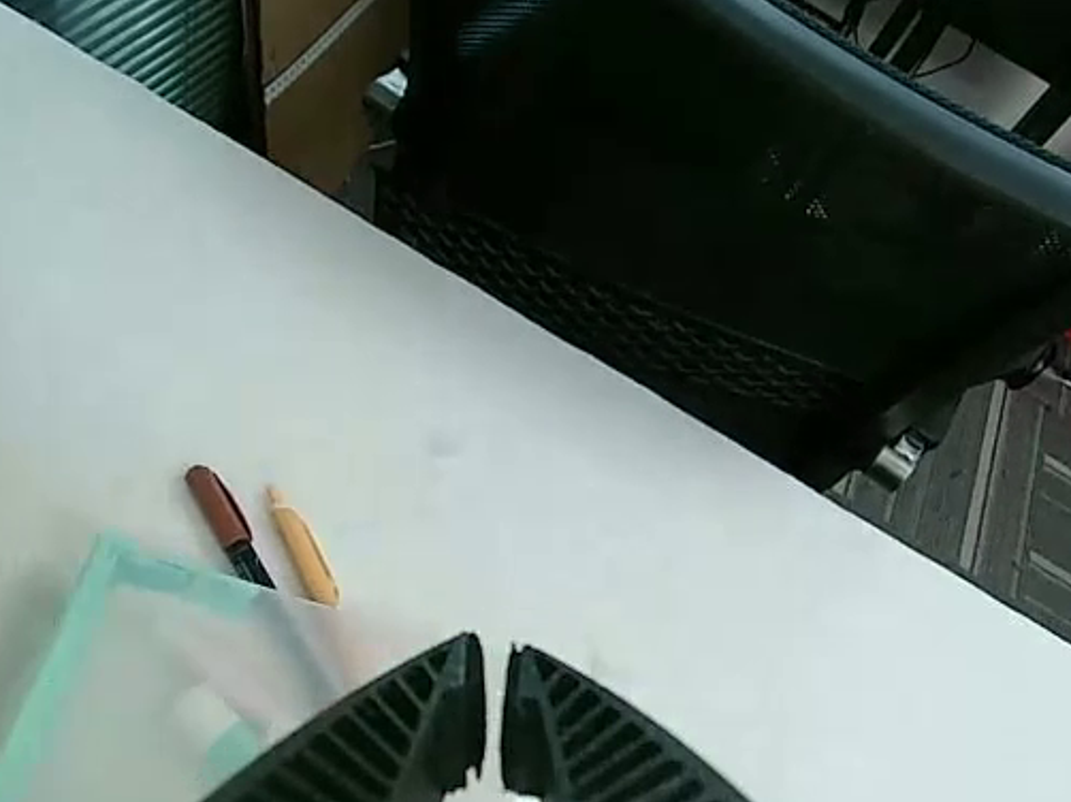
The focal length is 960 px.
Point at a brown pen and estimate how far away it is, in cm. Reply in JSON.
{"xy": [212, 498], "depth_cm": 41.0}
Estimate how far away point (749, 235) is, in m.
0.58
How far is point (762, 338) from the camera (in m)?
0.66
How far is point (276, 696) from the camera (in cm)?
38.3
